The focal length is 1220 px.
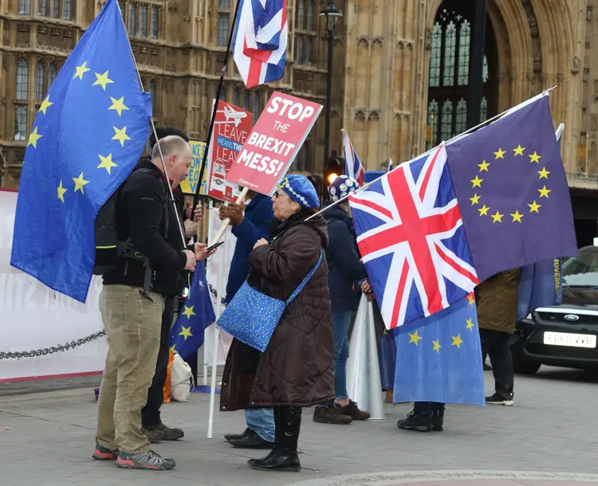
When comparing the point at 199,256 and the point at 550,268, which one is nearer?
the point at 199,256

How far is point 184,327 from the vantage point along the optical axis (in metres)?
10.6

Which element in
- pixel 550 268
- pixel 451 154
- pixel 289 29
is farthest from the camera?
pixel 289 29

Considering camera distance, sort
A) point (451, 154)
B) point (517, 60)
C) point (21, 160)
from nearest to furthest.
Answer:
point (451, 154) → point (21, 160) → point (517, 60)

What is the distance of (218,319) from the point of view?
7289 millimetres

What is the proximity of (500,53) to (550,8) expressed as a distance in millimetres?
2076

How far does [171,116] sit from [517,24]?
13.7m

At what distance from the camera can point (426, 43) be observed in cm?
3331

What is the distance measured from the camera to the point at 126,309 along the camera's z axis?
6699mm

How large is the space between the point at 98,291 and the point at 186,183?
152 cm

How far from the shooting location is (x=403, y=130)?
32094 millimetres

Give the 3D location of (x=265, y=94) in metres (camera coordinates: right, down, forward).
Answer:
(-0.81, -3.64, 29.84)

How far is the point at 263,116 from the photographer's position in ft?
26.6

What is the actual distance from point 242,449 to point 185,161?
1.94 meters

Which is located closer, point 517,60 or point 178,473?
point 178,473

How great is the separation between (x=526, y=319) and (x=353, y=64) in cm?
1884

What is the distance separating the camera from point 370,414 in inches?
381

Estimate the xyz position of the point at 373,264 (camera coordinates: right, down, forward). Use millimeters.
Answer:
(516, 146, 8438)

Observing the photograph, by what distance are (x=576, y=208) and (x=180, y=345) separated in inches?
1046

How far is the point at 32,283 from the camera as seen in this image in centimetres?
1012

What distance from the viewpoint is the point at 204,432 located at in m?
8.47

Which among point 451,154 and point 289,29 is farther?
point 289,29

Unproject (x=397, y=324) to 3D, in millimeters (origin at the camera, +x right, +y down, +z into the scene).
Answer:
(668, 555, 8281)
